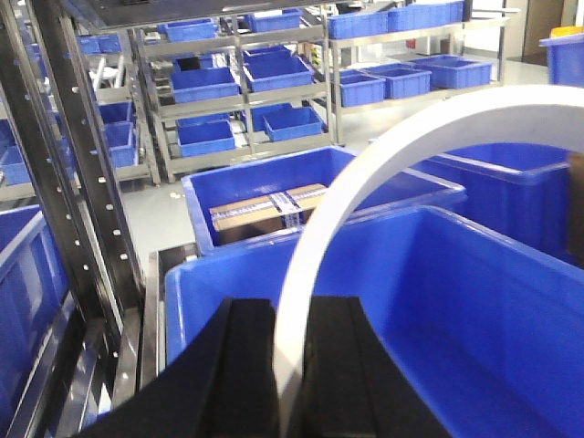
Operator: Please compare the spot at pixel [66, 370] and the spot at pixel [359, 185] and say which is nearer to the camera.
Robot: the spot at pixel [359, 185]
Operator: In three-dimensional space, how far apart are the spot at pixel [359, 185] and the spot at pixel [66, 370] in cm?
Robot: 73.3 cm
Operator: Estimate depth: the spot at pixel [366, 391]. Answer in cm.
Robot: 7.5 cm
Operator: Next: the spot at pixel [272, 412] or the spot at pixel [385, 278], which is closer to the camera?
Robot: the spot at pixel [272, 412]
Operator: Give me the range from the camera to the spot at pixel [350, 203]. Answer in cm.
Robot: 10.3 cm
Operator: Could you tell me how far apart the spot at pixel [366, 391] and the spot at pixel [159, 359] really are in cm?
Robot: 64.9 cm
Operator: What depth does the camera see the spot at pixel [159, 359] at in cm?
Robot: 66.0 cm
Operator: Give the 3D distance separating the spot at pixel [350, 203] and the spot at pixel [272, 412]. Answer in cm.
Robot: 4.8 cm
